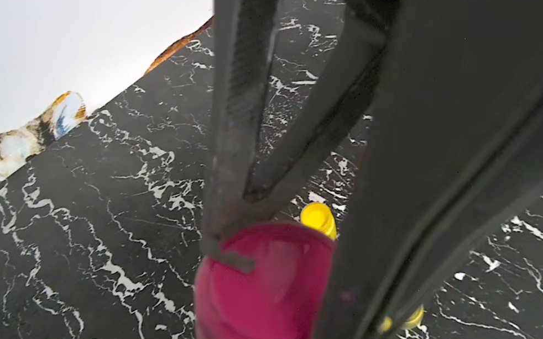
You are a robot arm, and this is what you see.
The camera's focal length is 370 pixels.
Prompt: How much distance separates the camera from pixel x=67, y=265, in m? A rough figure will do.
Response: about 0.43 metres

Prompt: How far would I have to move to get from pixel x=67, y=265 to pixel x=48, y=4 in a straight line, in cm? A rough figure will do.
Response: about 37 centimetres

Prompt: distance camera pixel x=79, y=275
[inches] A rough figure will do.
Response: about 16 inches

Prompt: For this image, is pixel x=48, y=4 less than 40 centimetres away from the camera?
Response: no

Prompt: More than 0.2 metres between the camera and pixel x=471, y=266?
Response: yes

